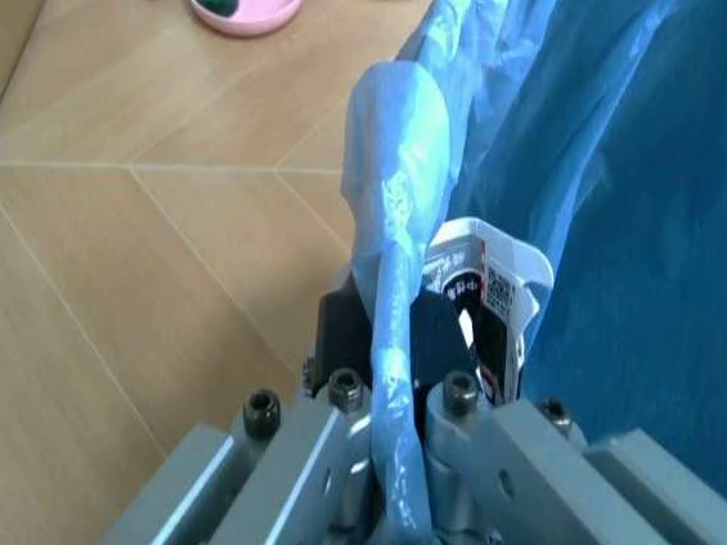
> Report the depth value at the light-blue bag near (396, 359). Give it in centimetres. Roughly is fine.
~10 cm
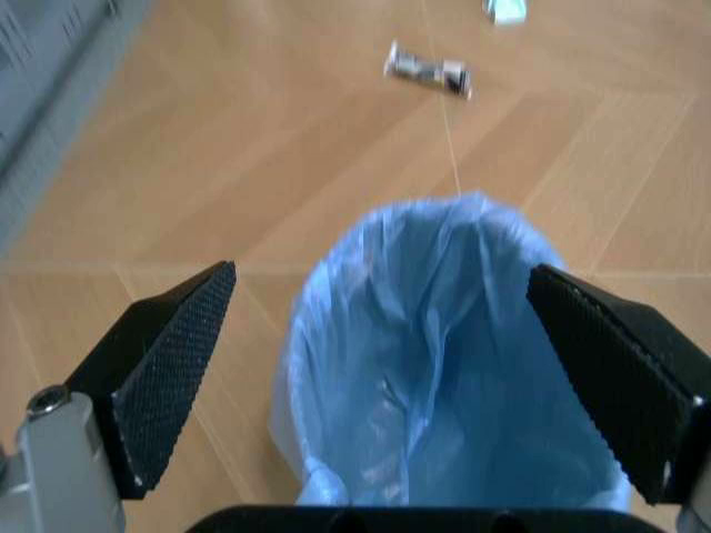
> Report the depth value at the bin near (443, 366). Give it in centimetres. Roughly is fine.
~42 cm
